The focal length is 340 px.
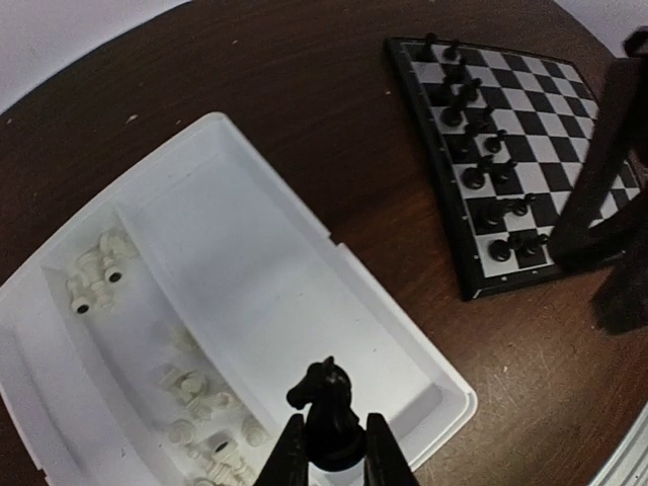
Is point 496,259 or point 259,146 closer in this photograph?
point 496,259

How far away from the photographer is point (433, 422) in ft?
0.65

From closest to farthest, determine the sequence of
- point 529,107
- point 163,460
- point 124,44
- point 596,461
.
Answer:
point 163,460 < point 596,461 < point 529,107 < point 124,44

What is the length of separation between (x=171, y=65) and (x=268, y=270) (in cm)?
25.9

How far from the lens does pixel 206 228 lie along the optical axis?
243 millimetres

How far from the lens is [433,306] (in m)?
0.24

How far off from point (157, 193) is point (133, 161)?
0.05 meters

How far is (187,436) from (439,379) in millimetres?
174

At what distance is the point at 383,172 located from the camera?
10.71 inches

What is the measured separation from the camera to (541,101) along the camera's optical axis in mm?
300

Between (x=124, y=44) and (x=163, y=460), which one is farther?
(x=124, y=44)

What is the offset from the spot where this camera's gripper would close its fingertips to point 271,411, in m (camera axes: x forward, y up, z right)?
(0.114, -0.052, -0.041)

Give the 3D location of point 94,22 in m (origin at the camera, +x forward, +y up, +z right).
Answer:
(0.304, 0.306, -0.317)

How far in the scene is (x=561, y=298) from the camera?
0.25m

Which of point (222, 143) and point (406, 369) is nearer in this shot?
point (406, 369)

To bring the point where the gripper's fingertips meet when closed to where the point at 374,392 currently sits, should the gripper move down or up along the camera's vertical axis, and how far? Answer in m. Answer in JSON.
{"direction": "down", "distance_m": 0.041}

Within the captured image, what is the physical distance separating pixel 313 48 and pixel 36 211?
1.073ft

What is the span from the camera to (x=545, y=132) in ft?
0.94

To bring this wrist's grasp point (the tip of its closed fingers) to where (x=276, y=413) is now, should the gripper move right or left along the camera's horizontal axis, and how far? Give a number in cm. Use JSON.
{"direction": "left", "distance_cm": 3.8}

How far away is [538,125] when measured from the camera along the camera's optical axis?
11.32 inches

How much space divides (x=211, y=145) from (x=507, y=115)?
0.28m

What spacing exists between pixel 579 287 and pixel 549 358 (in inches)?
3.00

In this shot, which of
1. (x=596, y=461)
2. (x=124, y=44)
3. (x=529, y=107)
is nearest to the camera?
(x=596, y=461)

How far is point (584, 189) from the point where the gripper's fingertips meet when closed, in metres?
0.11

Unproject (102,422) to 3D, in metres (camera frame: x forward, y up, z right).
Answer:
(0.191, -0.125, -0.169)

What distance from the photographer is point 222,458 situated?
0.604ft

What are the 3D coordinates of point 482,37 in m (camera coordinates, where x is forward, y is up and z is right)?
(0.353, 0.279, 0.194)
